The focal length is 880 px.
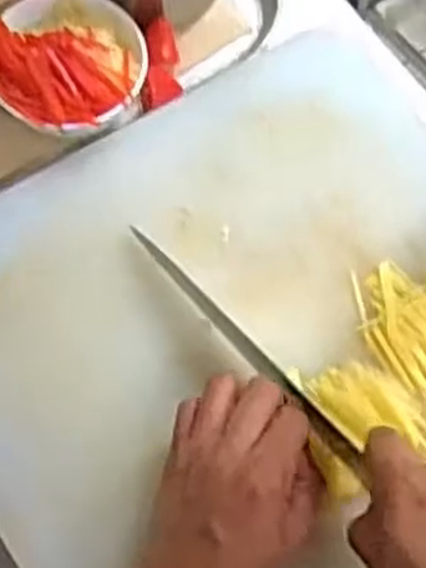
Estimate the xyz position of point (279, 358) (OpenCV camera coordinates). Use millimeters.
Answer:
(44, 49, 575)

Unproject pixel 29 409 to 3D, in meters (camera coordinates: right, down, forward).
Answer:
(-0.116, 0.079, 0.547)

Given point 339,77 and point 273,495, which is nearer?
point 273,495

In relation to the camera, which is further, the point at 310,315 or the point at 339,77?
the point at 339,77

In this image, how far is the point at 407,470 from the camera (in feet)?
1.43

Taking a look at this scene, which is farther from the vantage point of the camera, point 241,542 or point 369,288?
point 369,288

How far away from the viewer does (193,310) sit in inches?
22.80

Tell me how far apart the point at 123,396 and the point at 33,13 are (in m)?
0.28

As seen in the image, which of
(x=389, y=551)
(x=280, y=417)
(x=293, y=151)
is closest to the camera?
(x=389, y=551)

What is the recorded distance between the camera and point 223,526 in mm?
453

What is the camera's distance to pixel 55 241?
588 millimetres

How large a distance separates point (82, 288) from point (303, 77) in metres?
0.23

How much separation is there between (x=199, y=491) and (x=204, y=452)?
0.071 ft

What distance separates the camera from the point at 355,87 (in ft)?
2.14

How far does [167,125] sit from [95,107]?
0.06 metres

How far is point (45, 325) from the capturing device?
0.57 metres

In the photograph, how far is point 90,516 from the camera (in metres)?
0.53

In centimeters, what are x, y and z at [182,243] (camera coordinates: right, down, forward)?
(-2.1, -2.7, 59.8)

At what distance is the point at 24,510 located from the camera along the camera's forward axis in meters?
0.52

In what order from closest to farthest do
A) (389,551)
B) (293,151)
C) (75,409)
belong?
(389,551)
(75,409)
(293,151)

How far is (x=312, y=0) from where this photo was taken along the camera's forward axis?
71.1cm

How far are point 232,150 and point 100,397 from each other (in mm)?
201

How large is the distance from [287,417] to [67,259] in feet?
0.63
